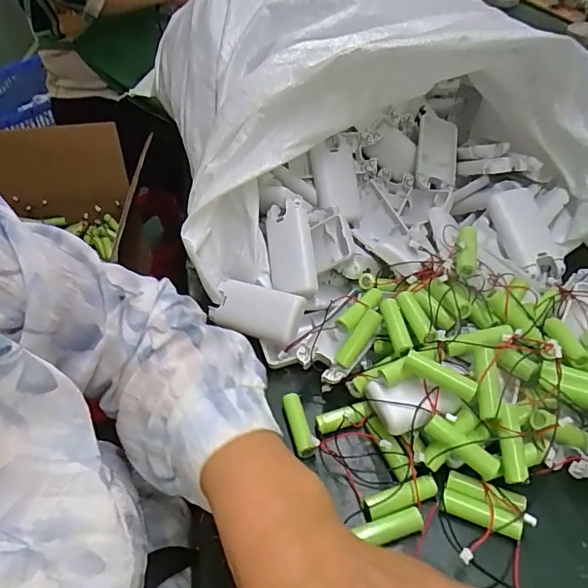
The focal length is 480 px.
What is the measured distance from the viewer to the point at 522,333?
1.126 ft

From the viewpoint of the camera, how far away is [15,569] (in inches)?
6.80

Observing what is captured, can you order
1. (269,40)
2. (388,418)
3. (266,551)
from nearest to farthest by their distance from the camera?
1. (266,551)
2. (388,418)
3. (269,40)

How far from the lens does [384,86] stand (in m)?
0.464

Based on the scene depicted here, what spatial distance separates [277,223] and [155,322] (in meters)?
0.169

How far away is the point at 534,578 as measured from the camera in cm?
28.8

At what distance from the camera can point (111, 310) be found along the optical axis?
283 mm

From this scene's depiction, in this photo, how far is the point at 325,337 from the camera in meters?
0.399

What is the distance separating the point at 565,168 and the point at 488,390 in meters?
0.267

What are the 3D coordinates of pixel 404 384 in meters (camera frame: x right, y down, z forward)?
(0.079, 0.065, 0.342)

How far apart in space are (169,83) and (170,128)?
0.437 meters

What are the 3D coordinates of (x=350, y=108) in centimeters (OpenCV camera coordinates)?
(5.6, -18.3, 47.2)

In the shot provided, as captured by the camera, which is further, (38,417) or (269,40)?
(269,40)

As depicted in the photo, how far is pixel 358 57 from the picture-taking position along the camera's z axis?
410mm

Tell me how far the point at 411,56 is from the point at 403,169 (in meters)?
0.140

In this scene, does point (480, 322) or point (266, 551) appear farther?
point (480, 322)

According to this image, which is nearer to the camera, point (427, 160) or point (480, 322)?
point (480, 322)

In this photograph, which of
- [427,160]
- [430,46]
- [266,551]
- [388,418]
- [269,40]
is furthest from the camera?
[427,160]

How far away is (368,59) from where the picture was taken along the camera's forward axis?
0.415 meters

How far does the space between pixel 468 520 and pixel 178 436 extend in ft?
0.631

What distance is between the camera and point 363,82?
0.449m

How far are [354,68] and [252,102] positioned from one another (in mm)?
96

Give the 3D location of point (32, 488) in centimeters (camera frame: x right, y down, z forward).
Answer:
(-11.3, 8.4, 20.7)
